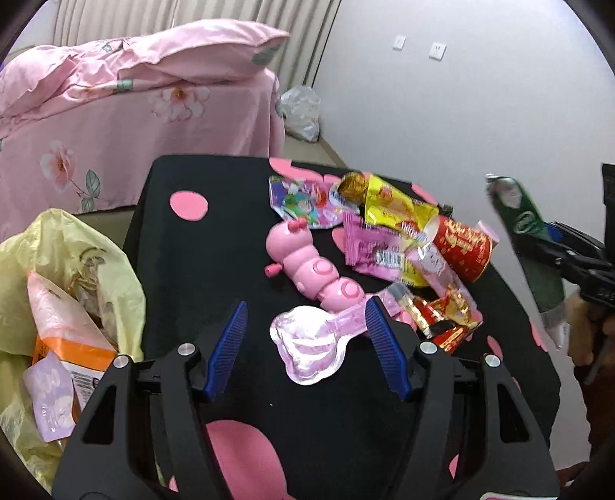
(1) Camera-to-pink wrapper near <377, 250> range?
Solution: 23.2 centimeters
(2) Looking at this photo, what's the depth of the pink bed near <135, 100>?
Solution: 27.4 centimeters
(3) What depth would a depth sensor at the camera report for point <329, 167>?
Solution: 37.6 centimeters
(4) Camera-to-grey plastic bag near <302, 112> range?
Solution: 159.9 centimeters
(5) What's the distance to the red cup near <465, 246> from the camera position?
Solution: 23.3 centimeters
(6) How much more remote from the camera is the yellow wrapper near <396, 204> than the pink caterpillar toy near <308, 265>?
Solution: 10.8 centimeters
